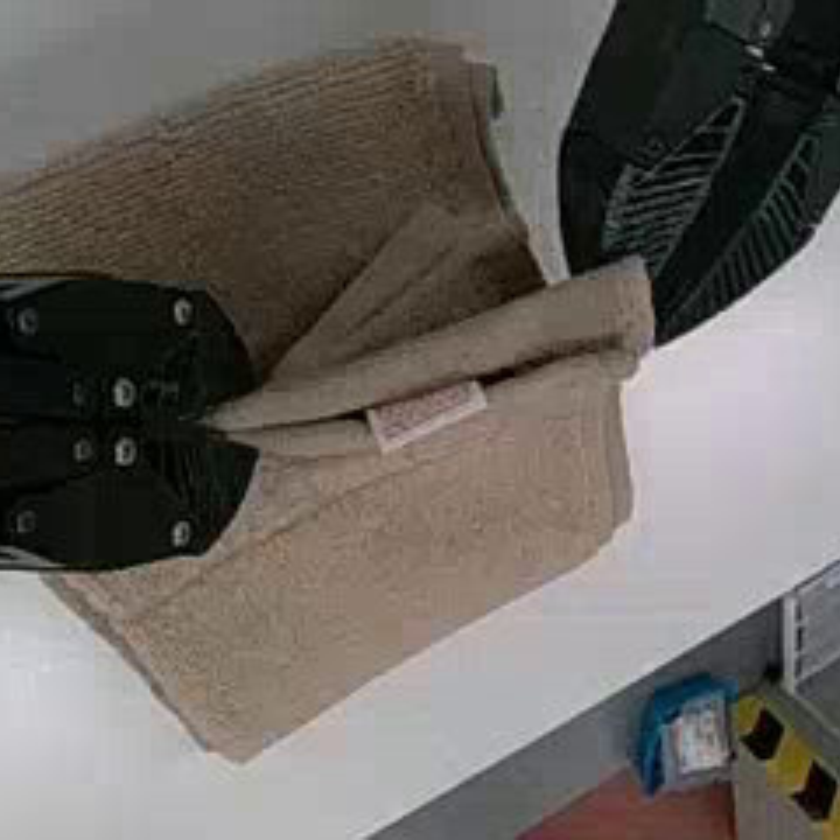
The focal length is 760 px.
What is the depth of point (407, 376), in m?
0.176
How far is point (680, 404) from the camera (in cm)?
34.5
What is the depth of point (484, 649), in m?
0.362
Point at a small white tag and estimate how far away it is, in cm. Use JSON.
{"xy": [404, 421], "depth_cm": 17.7}
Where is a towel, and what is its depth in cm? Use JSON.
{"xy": [390, 299], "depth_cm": 21.1}
